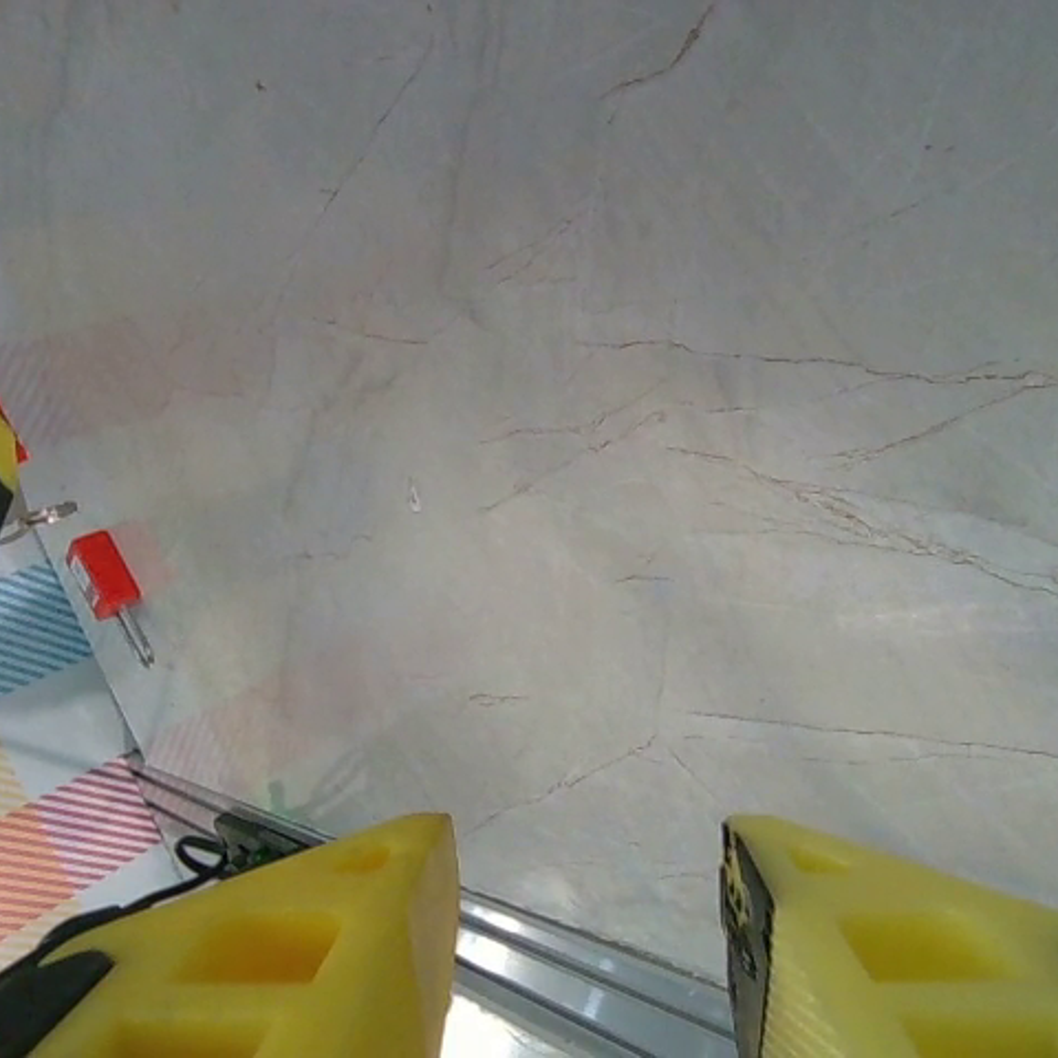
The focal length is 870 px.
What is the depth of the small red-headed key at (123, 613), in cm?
52.6
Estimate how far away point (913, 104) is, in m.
0.135
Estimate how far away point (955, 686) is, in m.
0.168
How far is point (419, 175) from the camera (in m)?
0.217
